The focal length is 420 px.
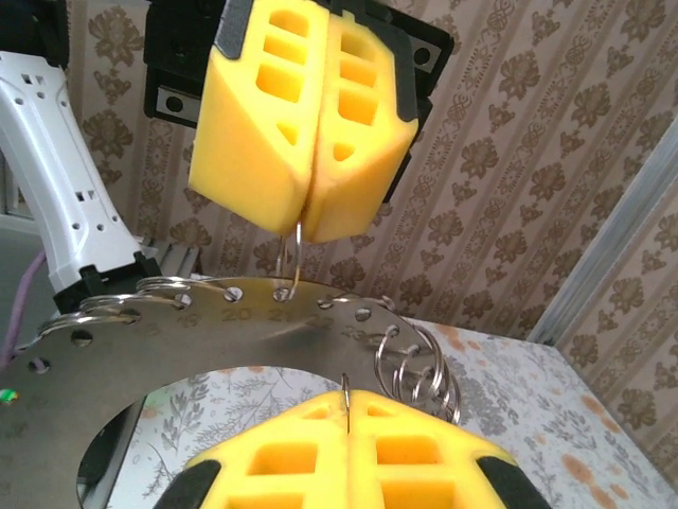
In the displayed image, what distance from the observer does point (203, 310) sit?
0.314 ft

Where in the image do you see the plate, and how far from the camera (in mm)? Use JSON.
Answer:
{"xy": [260, 337], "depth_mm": 104}

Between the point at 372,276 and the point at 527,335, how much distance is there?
39.5cm

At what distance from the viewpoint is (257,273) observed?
0.74 metres

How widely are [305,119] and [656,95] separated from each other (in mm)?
817

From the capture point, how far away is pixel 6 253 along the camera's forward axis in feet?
1.79

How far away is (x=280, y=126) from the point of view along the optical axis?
8.5cm

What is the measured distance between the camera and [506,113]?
0.66 meters

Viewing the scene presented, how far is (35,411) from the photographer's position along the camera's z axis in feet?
0.30

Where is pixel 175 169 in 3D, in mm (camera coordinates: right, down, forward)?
(-257, -131, 635)

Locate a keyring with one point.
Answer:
[348,384]

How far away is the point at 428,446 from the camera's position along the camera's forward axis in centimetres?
7.1

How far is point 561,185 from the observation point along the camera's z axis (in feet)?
2.40

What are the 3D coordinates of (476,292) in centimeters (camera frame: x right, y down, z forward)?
(26.8, 7.6, 82.5)

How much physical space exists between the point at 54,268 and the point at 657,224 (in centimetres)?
88.2

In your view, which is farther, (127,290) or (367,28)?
(127,290)

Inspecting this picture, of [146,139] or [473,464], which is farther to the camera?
[146,139]

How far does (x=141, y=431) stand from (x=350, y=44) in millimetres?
413

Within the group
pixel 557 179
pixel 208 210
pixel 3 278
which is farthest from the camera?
pixel 557 179
